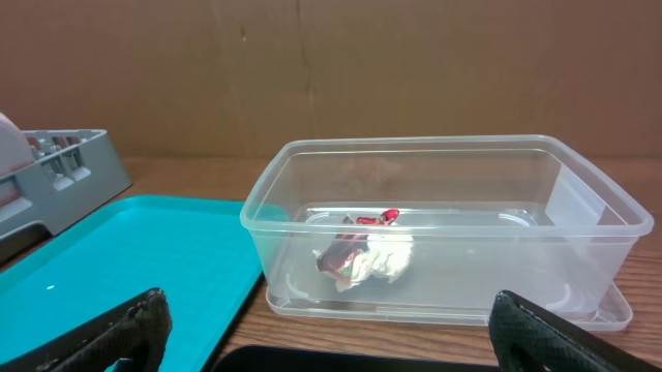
forward gap from the jaw tips along the gripper's pointing direction to the teal tray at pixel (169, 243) (inches): 11.5
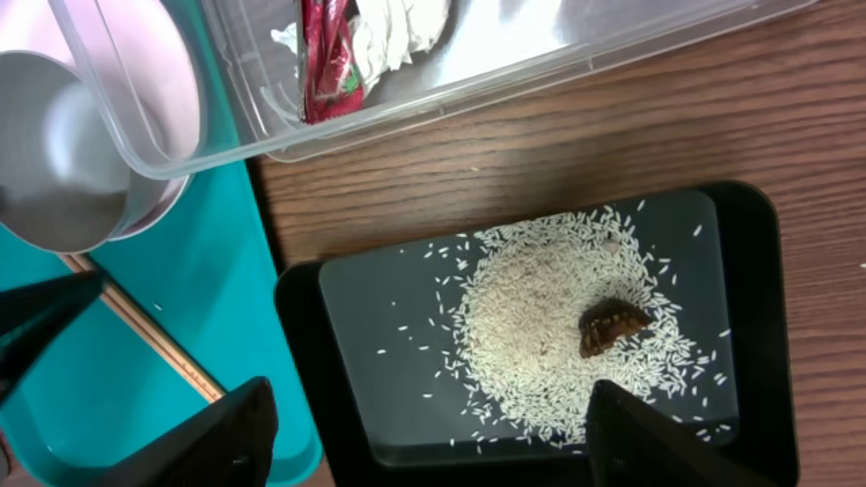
forward gap from the jaw tips along the gripper's pointing direction to the rice at pixel (548, 271) (inches): 6.5
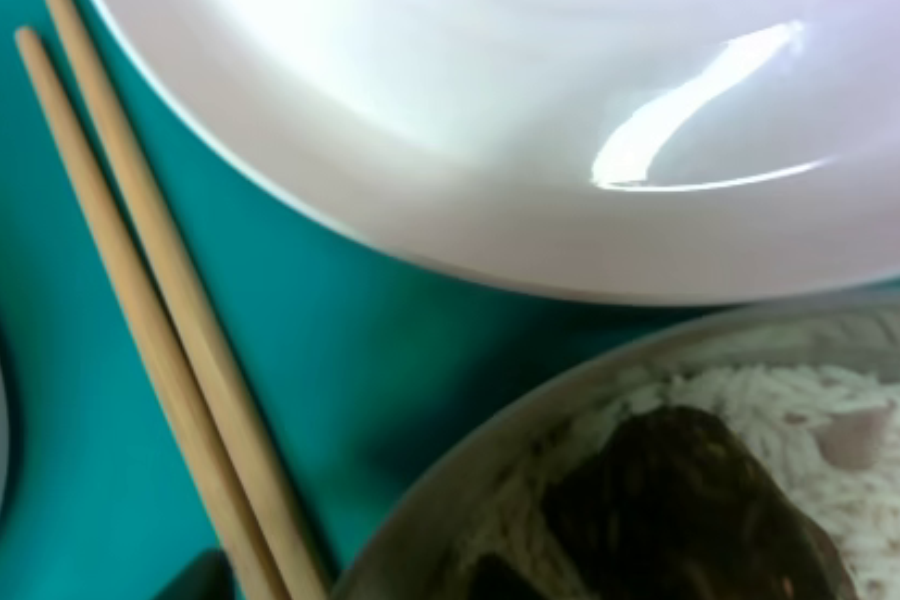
forward gap from the jaw tips along the gripper's pointing direction to the plate at pixel (598, 120) (inches): 1.5
